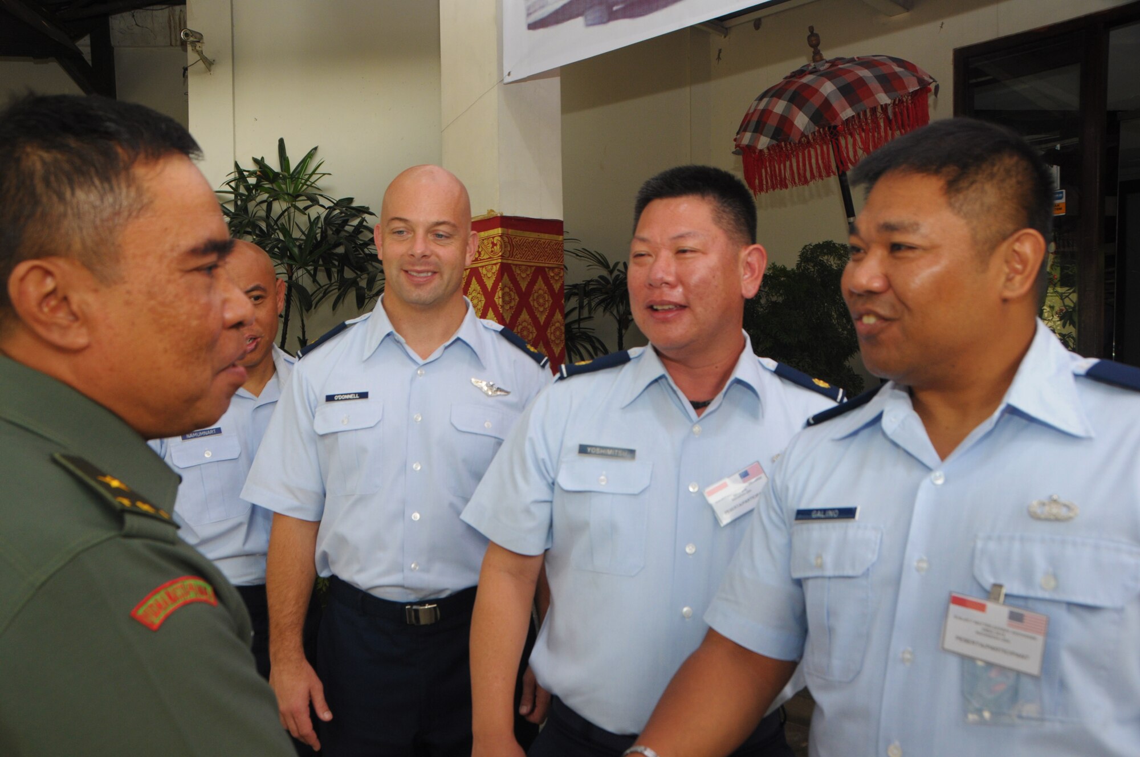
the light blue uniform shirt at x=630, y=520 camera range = 1.614 m
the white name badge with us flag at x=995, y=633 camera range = 1.212 m
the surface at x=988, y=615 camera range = 1.220 m
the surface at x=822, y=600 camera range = 1.337 m
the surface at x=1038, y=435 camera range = 1.250 m
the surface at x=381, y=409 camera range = 1.961 m
